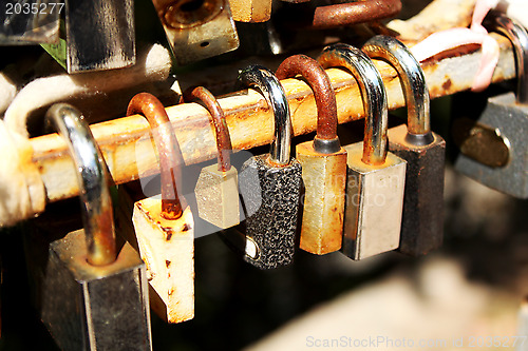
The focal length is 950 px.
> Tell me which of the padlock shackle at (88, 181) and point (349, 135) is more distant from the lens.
point (349, 135)
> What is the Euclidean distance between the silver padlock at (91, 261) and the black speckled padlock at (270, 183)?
approx. 6.9 centimetres
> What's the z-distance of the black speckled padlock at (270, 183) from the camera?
approx. 33.4 centimetres
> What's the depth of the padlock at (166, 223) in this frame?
approx. 31.8 centimetres
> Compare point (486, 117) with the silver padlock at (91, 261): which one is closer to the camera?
the silver padlock at (91, 261)
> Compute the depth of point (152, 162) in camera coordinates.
approx. 32.0 centimetres
